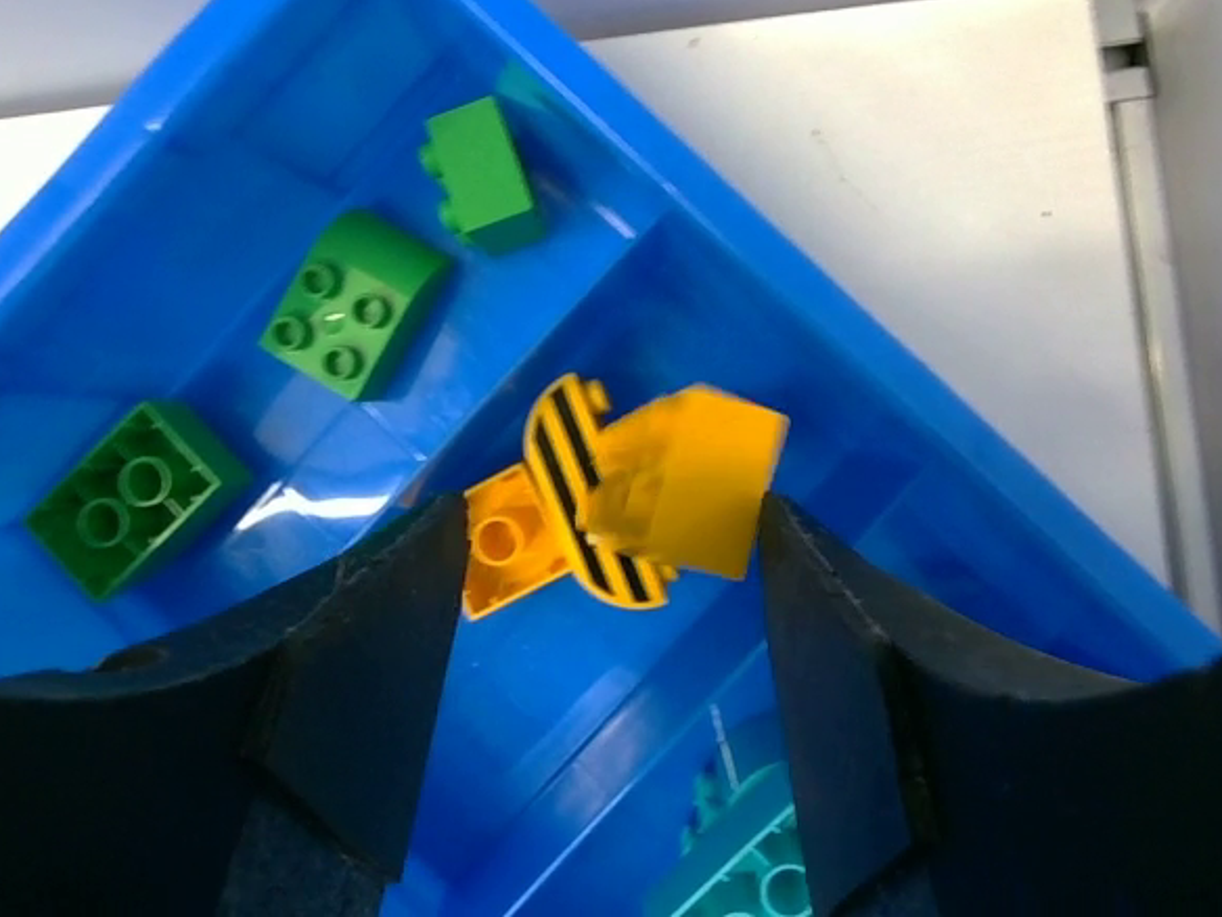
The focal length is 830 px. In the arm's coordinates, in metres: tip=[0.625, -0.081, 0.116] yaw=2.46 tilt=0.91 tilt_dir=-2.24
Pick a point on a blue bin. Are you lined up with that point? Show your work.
Blue bin: pixel (130, 289)
Where the gripper would land if it went straight down: (608, 512)
Gap right in the image ~ -0.113 m
Gap up in the image ~ 0.047 m
Image right, in the arm's axes = (cos(yaw), sin(yaw)) = (cos(2.46), sin(2.46)) = (-0.777, 0.630)
Image up, in the arm's axes = (-sin(yaw), cos(yaw)) = (-0.630, -0.777)
Move = gap right * image right + gap up * image up = -0.113 * (-0.777, 0.630) + 0.047 * (-0.630, -0.777) = (0.058, -0.108) m
Target = tip + move = (0.625, -0.081) + (0.058, -0.108) = (0.683, -0.189) m
Distance to move = sqrt(0.058**2 + (-0.108)**2) = 0.123 m
Lined up (within 0.02 m)? 0.123 >= 0.02, so no
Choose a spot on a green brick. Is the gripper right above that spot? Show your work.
Green brick: pixel (157, 478)
Where the gripper would land if it went straight down: (608, 512)
Gap right in the image ~ -0.126 m
Gap up in the image ~ 0.002 m
Image right, in the arm's axes = (cos(yaw), sin(yaw)) = (cos(2.46), sin(2.46)) = (-0.777, 0.630)
Image up, in the arm's axes = (-sin(yaw), cos(yaw)) = (-0.630, -0.777)
Move = gap right * image right + gap up * image up = -0.126 * (-0.777, 0.630) + 0.002 * (-0.630, -0.777) = (0.097, -0.081) m
Target = tip + move = (0.625, -0.081) + (0.097, -0.081) = (0.722, -0.162) m
Distance to move = sqrt(0.097**2 + (-0.081)**2) = 0.126 m
Lined up (within 0.02 m)? 0.126 >= 0.02, so no
